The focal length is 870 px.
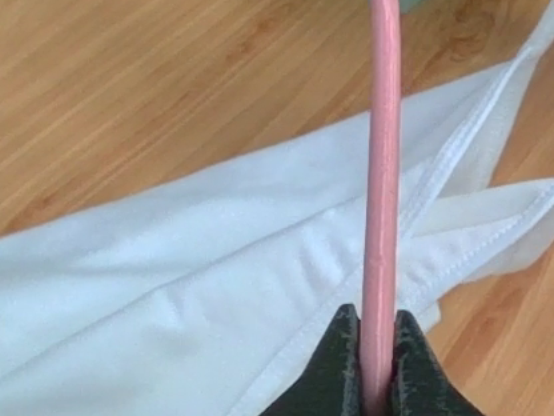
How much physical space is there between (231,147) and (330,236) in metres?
0.08

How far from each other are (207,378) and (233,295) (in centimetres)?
3.2

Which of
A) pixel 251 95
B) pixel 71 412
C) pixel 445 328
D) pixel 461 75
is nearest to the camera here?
pixel 71 412

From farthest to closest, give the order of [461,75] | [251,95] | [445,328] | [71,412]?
[461,75], [251,95], [445,328], [71,412]

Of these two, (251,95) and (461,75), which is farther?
(461,75)

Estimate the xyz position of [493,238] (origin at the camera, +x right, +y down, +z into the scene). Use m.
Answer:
(0.095, 0.013, 0.371)

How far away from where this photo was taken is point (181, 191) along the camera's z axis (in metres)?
0.36

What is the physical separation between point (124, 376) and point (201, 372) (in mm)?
27

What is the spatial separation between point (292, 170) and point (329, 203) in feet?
0.07

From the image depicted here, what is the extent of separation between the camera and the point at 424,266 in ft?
1.16

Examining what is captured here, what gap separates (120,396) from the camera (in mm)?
306

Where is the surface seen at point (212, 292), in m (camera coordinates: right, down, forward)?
(-0.022, 0.031, 0.321)

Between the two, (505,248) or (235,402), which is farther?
(505,248)

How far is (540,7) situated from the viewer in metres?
0.48

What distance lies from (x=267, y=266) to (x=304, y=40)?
0.15 m

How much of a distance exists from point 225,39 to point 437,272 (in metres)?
0.16

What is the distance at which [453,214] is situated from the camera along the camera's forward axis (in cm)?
36.5

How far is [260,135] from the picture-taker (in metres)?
0.40

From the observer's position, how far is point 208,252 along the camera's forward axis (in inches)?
13.33

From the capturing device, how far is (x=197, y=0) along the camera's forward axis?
0.45m

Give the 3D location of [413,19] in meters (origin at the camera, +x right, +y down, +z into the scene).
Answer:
(0.074, -0.101, 0.461)

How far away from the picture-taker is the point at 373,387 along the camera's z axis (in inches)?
4.41
